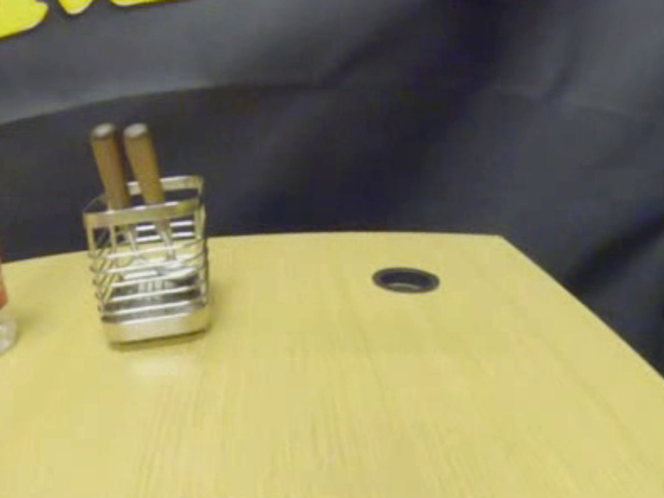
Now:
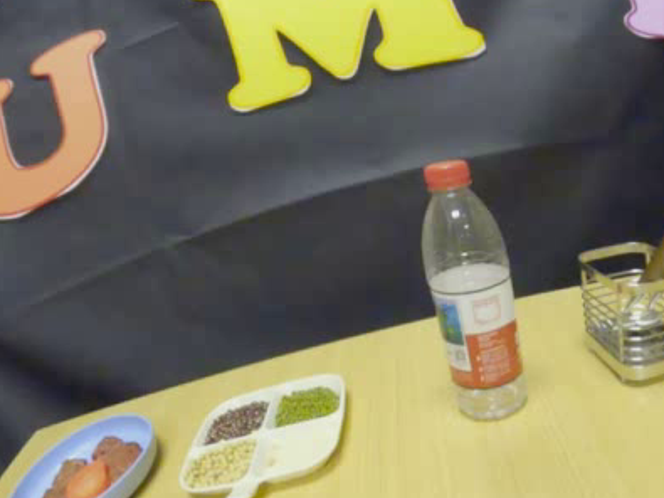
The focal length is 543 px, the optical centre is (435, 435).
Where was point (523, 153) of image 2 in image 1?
[209, 93]
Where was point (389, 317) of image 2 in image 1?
[30, 258]
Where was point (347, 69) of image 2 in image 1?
[79, 4]
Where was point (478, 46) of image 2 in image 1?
out of view
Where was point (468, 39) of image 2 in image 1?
out of view
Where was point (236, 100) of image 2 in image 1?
out of view
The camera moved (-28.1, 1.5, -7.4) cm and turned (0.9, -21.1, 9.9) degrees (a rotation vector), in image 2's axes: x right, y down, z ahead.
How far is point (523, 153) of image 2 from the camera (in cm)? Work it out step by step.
Same point in image 1: (209, 93)
Lens distortion: too large to triangulate
Depth by eye ~ 64.8 cm
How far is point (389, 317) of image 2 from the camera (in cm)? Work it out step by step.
Same point in image 1: (30, 258)
Lens distortion: too large to triangulate
Depth by eye ~ 76.9 cm
